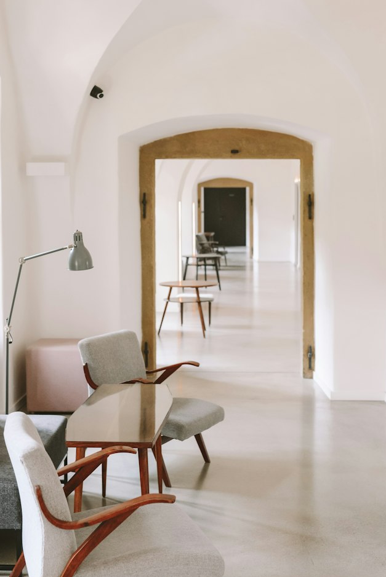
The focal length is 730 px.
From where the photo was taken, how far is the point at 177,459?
5.50 meters

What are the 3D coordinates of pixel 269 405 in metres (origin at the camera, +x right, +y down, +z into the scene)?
(0.71, 1.10, 6.92)

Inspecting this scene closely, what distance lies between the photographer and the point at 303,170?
7807 mm

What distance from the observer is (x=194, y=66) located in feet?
22.4

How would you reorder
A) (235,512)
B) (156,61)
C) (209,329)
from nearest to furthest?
(235,512) → (156,61) → (209,329)

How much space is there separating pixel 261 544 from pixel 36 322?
12.1ft

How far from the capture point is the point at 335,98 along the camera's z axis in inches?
269

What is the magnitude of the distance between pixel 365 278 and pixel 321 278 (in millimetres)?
624

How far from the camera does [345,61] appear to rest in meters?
6.46

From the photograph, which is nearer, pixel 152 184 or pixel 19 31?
pixel 19 31

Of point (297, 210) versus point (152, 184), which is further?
point (297, 210)

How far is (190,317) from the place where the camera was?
1245 cm

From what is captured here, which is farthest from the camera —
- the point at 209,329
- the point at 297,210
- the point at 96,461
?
the point at 297,210

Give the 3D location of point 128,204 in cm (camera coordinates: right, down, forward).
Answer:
(-67, -87, 751)

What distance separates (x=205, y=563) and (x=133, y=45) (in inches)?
200

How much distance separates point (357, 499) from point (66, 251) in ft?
11.9

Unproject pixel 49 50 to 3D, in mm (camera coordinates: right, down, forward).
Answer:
(-1229, -2041, 6080)

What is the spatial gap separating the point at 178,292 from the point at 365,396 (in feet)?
23.8

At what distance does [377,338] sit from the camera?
701 cm

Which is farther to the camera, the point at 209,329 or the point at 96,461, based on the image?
the point at 209,329

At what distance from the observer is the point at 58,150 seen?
6683 millimetres

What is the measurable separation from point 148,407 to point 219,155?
4.01 meters

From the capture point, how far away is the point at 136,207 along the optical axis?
785 centimetres
